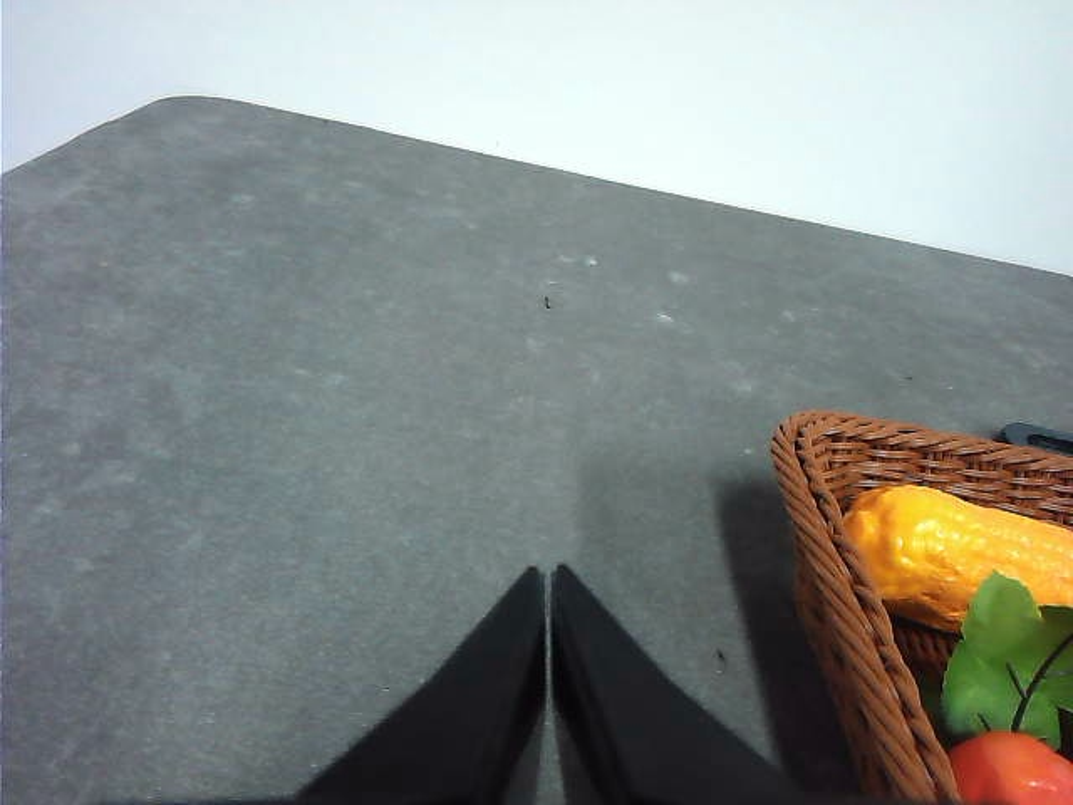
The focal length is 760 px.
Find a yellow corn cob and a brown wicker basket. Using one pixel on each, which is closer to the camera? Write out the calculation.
Yellow corn cob: pixel (929, 545), depth ≈ 26.2 cm
Brown wicker basket: pixel (884, 737), depth ≈ 18.4 cm
Compare the depths: 18.4 < 26.2
Answer: brown wicker basket
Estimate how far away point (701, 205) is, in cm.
73.1
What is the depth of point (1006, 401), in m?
0.503
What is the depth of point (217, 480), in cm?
29.8
